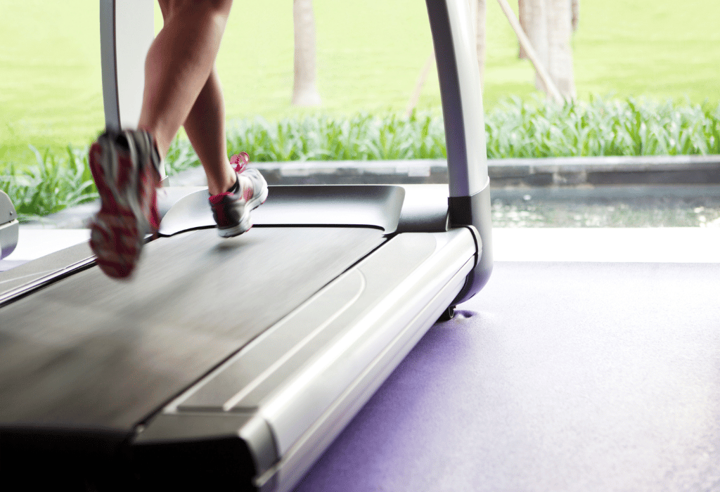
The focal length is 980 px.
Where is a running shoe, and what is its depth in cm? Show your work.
Location: (124, 197)
Endpoints: (118, 277), (129, 130)
Span in the image = sqrt((129 - 118)**2 + (277 - 130)**2) = 147 px
Real span ~ 26.0 cm
Depth = focal length * real span / span in the image = 980 * 26.0 / 147 = 173.3 cm
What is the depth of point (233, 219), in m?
2.407
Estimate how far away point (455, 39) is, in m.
2.218
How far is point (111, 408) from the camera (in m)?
1.512
